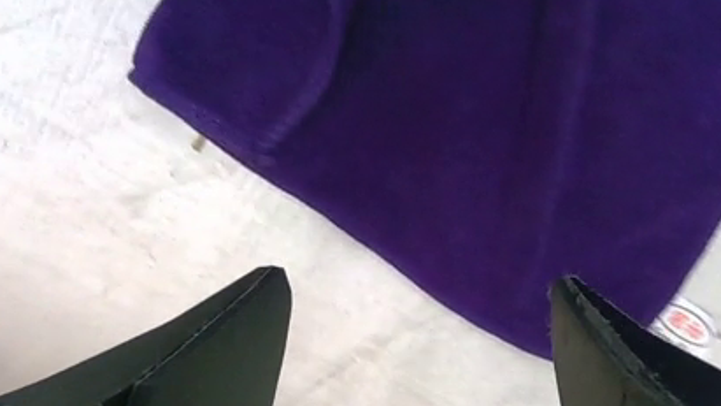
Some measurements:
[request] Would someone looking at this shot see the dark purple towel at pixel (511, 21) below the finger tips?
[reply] No.
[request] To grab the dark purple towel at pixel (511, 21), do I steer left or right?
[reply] right
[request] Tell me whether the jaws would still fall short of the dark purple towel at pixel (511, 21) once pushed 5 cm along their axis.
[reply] Yes.
